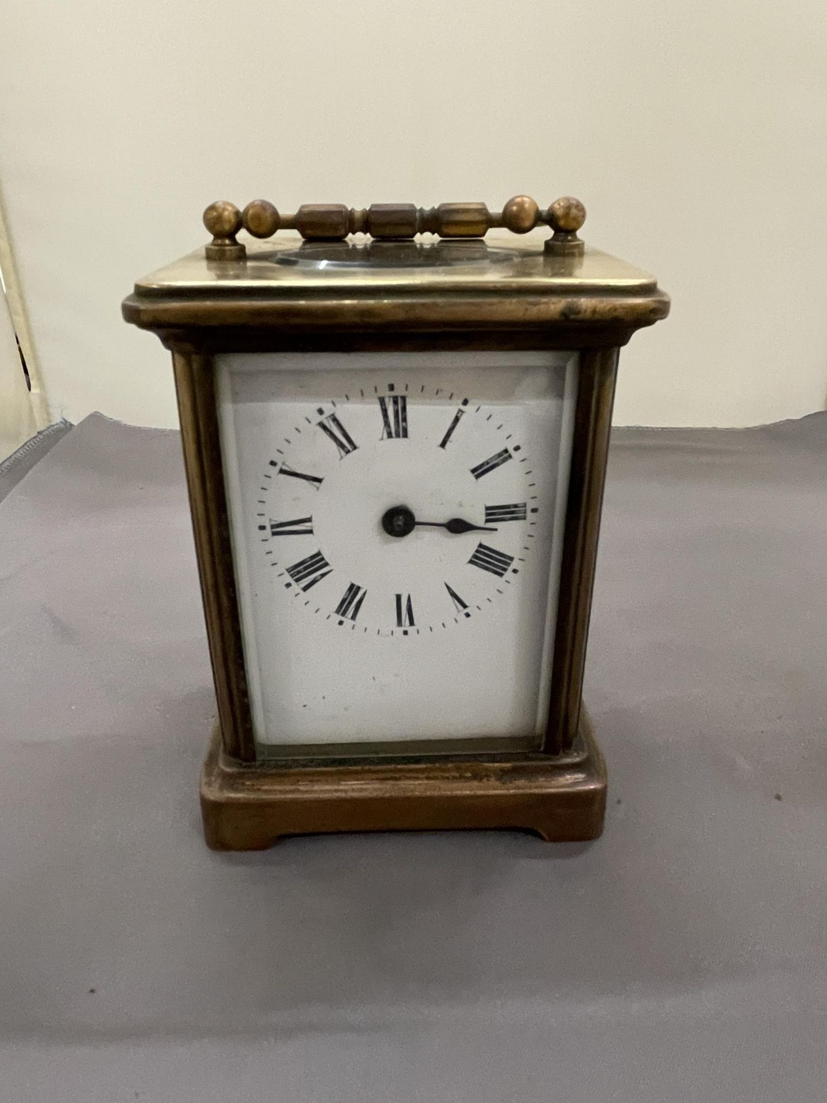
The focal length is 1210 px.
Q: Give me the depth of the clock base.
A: Depth: 22.7 cm.
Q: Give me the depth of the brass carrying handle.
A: Depth: 21.3 cm.
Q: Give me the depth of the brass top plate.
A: Depth: 20.0 cm.
